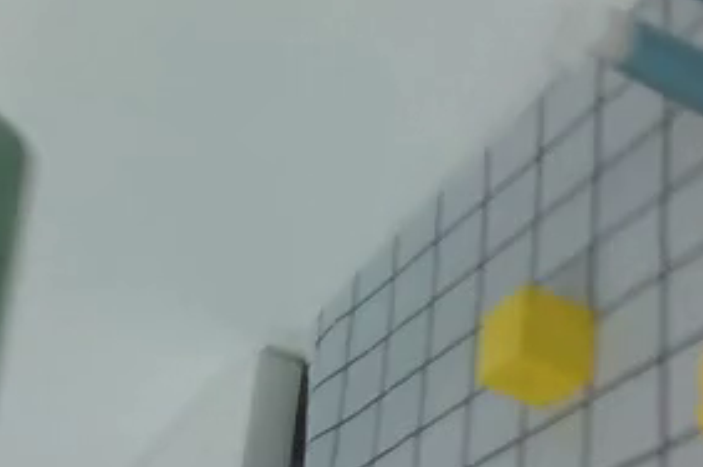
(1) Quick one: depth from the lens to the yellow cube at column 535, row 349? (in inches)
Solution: 23.5
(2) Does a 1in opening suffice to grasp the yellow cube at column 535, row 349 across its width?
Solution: nope
